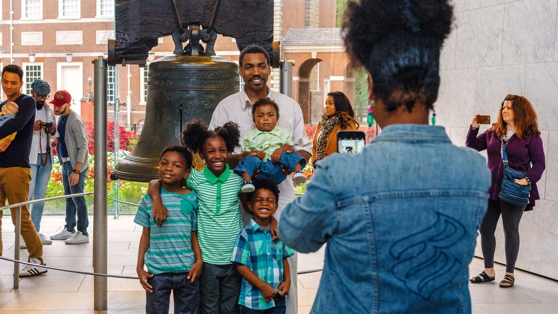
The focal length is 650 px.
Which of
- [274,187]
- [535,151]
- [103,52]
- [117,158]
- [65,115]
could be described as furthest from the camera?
[103,52]

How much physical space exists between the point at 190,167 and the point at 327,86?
12419 mm

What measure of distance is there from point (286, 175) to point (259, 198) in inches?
7.5

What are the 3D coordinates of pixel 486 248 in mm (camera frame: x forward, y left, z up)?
(6141, -1949, -861)

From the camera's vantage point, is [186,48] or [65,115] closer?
[186,48]

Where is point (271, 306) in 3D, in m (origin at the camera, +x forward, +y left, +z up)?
(3.43, 0.04, -0.78)

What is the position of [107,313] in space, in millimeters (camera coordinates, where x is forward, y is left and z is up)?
(4969, 1300, -1185)

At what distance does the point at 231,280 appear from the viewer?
3.46 meters

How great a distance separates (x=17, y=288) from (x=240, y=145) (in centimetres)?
322

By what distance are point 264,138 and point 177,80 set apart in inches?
41.7

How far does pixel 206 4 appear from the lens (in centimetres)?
414

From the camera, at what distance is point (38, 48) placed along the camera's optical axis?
19031 mm

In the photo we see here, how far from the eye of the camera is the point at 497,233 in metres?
7.01

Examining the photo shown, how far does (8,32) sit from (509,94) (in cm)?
1576

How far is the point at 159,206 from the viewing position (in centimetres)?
336

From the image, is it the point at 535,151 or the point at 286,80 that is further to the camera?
the point at 535,151

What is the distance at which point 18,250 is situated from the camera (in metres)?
5.54

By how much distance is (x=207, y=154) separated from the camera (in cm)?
332

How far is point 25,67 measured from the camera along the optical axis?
2016 cm

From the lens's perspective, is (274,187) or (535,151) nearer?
(274,187)

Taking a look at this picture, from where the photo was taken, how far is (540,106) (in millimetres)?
6336

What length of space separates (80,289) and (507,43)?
478cm

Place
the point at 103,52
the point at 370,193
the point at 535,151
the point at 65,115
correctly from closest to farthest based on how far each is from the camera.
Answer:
the point at 370,193
the point at 535,151
the point at 65,115
the point at 103,52
